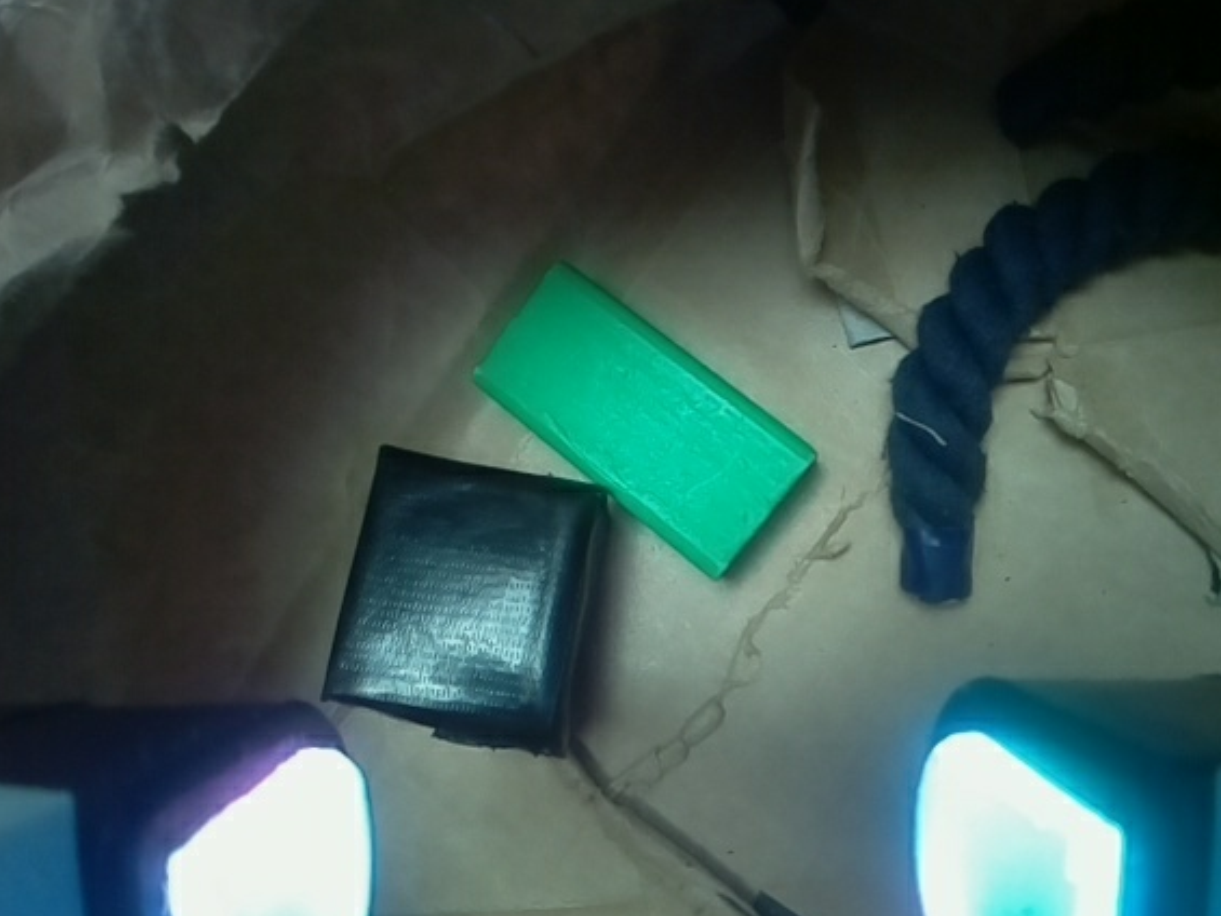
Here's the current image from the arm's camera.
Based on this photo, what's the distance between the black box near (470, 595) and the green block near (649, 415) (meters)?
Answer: 0.045 meters
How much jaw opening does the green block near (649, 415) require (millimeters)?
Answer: 29 millimeters
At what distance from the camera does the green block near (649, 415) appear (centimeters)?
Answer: 12.9 centimeters
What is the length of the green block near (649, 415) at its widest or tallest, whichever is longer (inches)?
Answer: 2.4 inches
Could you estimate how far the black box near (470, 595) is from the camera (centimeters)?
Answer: 12.2 centimeters
